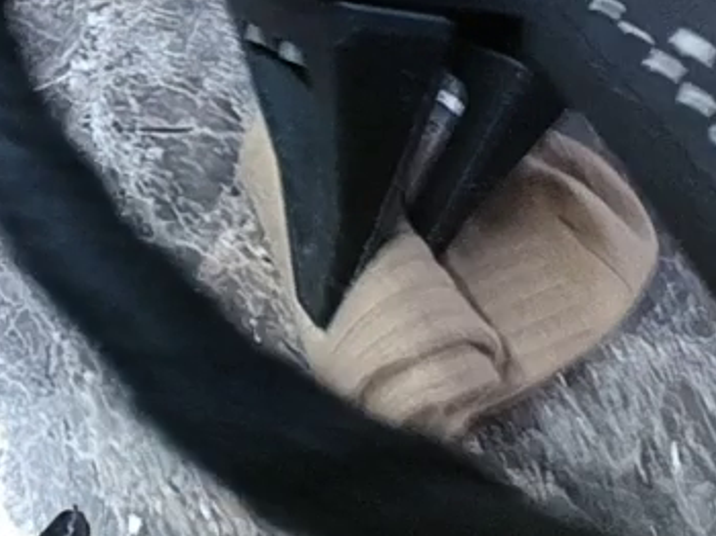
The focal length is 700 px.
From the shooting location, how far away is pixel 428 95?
113 mm

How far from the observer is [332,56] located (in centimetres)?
10.2

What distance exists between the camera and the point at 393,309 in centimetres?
13.6

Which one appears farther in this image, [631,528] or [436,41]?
[631,528]

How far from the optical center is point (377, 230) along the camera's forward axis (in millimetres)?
135

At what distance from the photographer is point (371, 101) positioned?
0.11 metres

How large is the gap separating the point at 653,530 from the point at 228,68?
182mm

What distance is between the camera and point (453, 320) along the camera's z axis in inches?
5.38

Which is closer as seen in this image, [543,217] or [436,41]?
[436,41]

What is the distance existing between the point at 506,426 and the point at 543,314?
0.093 feet

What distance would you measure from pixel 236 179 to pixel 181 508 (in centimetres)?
9.2

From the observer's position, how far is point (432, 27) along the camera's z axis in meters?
0.10

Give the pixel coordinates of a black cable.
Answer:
(97,273)

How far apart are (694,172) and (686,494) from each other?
4.79 inches

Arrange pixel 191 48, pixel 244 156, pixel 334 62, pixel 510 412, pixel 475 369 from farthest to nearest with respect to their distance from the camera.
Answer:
pixel 191 48
pixel 244 156
pixel 510 412
pixel 475 369
pixel 334 62

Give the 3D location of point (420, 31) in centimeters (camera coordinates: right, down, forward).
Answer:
(1.0, -3.6, 10.3)

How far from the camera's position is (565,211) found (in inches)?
6.93

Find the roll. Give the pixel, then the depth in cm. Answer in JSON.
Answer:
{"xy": [416, 342], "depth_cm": 13.3}

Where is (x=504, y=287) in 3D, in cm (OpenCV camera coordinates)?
(3.6, 0.5, 16.8)
